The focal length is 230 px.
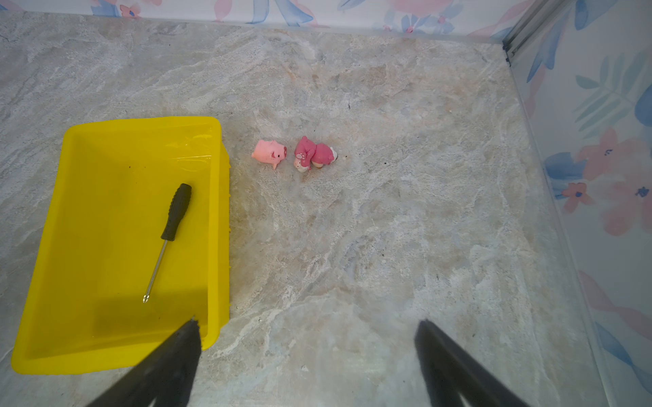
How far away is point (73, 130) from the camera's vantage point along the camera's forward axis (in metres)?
0.268

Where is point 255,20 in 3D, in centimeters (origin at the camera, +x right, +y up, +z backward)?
(-10.7, 33.8, -45.4)

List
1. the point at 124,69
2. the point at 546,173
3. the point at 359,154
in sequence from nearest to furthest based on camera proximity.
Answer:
the point at 359,154
the point at 124,69
the point at 546,173

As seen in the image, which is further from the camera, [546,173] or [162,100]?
[546,173]

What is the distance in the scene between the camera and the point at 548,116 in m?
0.420

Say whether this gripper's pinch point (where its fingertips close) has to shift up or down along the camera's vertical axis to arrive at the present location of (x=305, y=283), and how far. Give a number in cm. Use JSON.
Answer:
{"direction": "down", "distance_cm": 5.0}

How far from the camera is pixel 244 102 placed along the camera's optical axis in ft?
1.245

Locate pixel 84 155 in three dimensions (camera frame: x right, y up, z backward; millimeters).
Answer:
(-271, 53, -276)

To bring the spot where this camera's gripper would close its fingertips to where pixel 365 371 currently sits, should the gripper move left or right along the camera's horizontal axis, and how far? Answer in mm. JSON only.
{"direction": "right", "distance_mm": 68}

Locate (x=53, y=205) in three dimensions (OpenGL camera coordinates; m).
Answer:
(-0.271, -0.003, -0.241)

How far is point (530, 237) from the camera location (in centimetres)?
33.3

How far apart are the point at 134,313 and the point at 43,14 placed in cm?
54.7

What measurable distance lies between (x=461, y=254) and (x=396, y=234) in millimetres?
95

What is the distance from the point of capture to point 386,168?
35.7cm

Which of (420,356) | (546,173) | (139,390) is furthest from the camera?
(546,173)

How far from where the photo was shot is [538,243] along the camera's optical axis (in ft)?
1.088

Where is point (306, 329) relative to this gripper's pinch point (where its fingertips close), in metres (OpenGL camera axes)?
(-0.003, -0.098, -0.193)

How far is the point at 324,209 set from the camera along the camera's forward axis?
1.092 ft

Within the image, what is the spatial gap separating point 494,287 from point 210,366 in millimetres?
379

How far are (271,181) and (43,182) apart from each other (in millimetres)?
322

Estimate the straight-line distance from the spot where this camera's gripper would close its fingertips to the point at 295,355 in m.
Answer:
0.223

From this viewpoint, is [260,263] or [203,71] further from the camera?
[203,71]

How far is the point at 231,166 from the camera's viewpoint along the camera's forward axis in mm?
345

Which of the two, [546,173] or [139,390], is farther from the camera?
[546,173]

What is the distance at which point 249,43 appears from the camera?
1.367 feet

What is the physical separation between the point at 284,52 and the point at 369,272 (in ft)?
1.253

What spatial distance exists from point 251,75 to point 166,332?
0.378m
